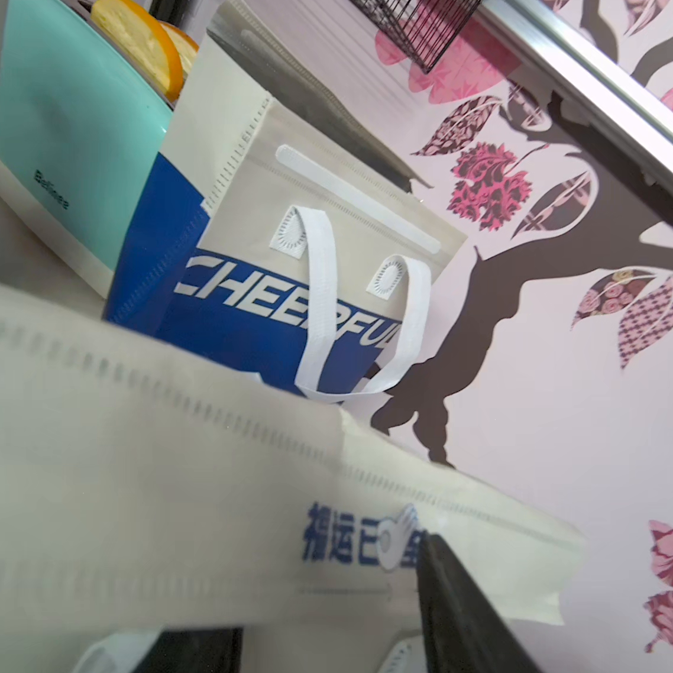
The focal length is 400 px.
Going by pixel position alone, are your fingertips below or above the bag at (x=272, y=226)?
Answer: below
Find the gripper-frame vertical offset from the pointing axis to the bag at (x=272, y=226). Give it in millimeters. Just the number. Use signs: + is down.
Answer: -34
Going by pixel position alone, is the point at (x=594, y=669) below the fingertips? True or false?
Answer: true
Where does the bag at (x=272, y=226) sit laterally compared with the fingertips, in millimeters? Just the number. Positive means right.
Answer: -37
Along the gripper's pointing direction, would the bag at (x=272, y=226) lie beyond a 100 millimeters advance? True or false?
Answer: true
